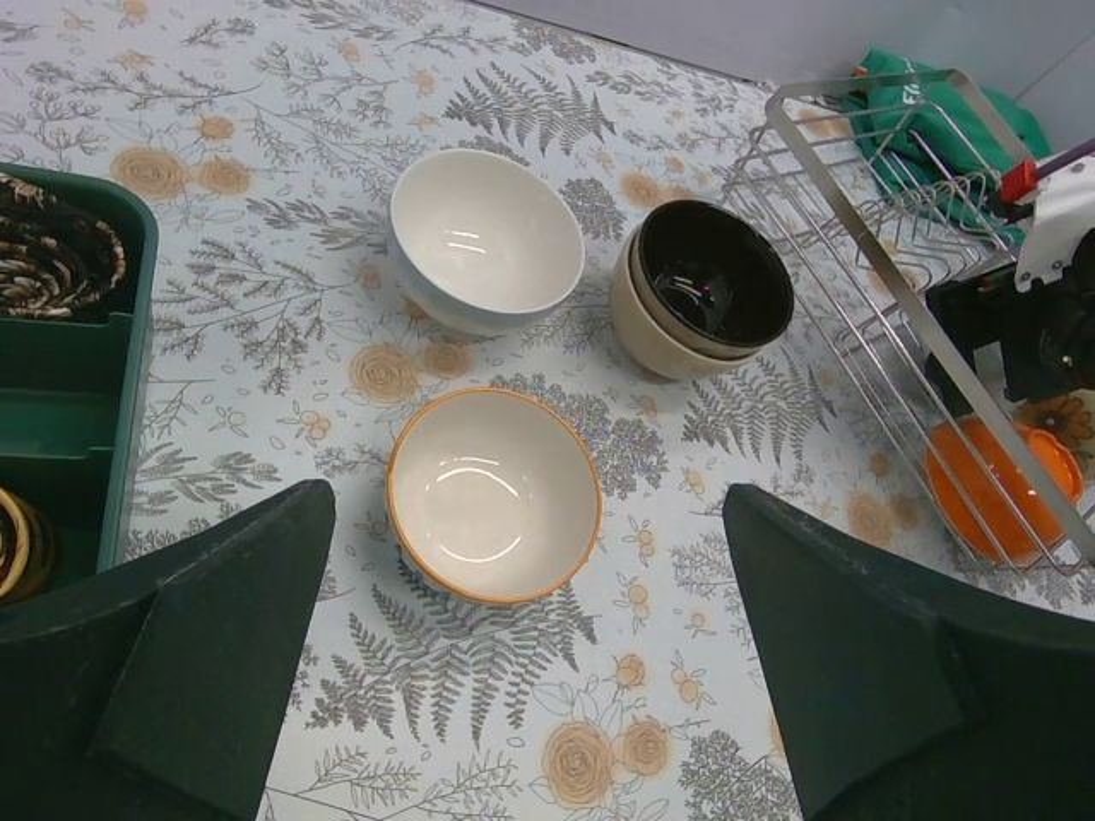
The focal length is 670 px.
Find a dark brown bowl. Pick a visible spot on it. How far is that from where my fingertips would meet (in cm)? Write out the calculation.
Where the fingertips would meet: pixel (527, 498), depth ≈ 14.9 cm
Dark brown bowl: pixel (712, 283), depth ≈ 46.4 cm
Forward = object depth − fingertip depth = 46.4 − 14.9 = 31.5 cm
Right of the fingertips ≈ 12.5 cm
Down from the fingertips ≈ -11.1 cm
Straight-line distance = √(forward² + right² + down²) = √(31.5² + 12.5² + (-11.1)²) = 35.7 cm
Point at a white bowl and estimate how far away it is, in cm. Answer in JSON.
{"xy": [488, 238], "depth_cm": 43.1}
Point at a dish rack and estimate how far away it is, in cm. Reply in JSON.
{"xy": [864, 248], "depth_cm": 44.9}
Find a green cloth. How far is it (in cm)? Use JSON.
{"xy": [895, 98], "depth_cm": 70.7}
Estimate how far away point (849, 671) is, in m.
0.092
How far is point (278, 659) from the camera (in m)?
0.119
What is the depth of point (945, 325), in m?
0.450
